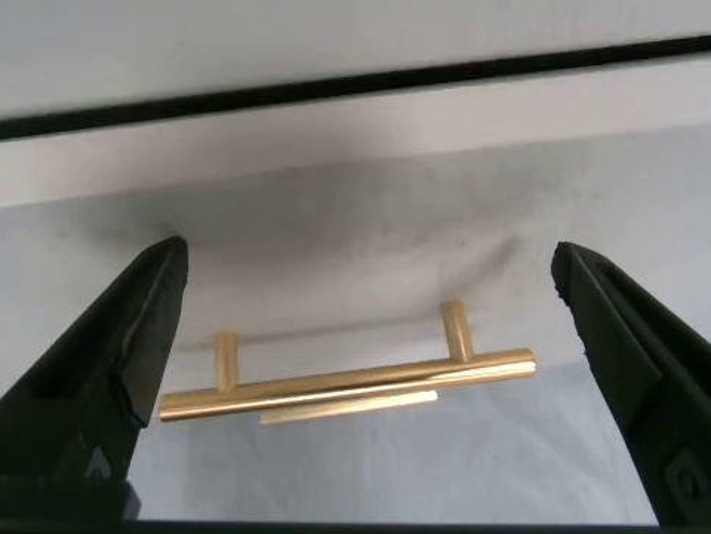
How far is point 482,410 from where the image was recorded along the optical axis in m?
0.540

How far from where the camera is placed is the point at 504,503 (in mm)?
555

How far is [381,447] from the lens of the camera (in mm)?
537

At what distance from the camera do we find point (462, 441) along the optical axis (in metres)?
0.538

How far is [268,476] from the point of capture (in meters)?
0.595

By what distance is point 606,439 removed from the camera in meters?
0.513
